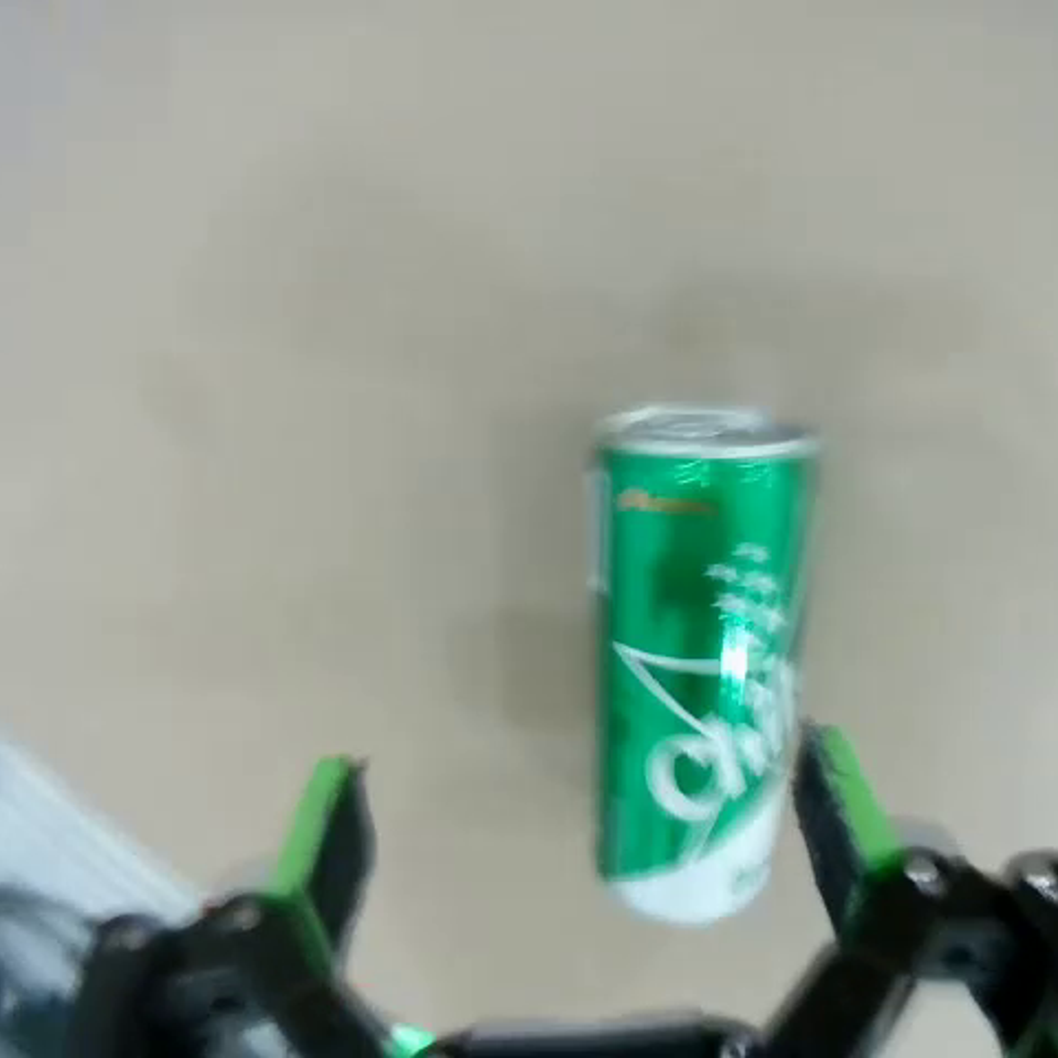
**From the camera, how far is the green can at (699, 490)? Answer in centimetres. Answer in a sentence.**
The green can at (699, 490) is at a depth of 16.3 cm.

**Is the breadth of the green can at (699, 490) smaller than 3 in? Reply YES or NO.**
YES

